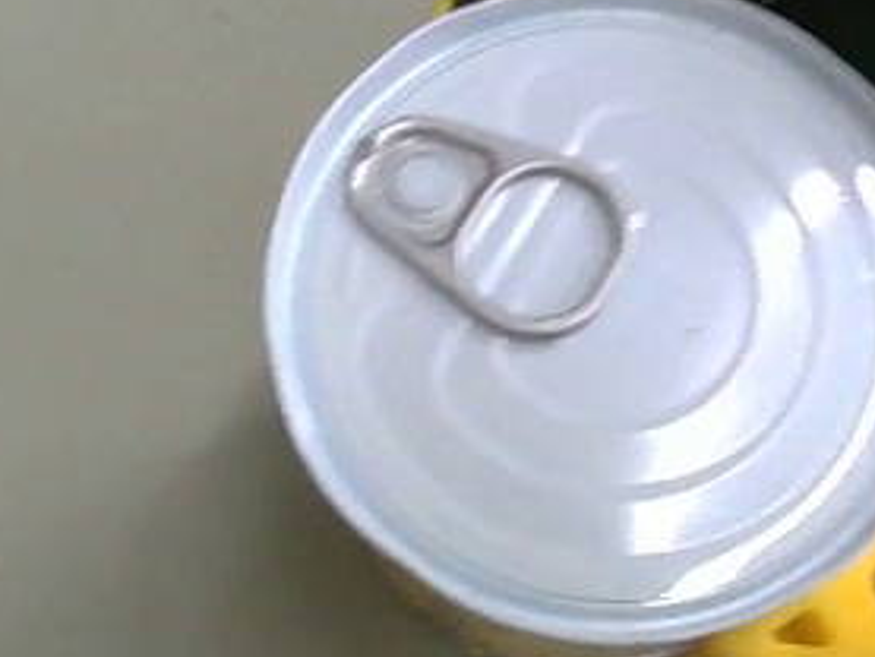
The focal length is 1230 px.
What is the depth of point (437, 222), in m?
0.128
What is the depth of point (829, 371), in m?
0.129
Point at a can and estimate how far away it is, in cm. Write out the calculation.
Pixel: (620, 270)
Edge pixels: (466, 9), (766, 611)
Size in the image = √((766 − 466)² + (611 − 9)²) = 673 px
True size ≈ 7.1 cm
Depth = focal length × true size ÷ size in the image = 1230 × 7.1 ÷ 673 = 13.0 cm
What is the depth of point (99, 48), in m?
0.222
